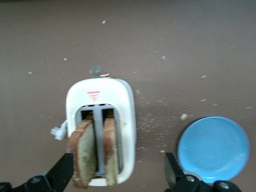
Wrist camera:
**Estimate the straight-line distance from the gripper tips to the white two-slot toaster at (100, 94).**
The gap is 6.2 inches.

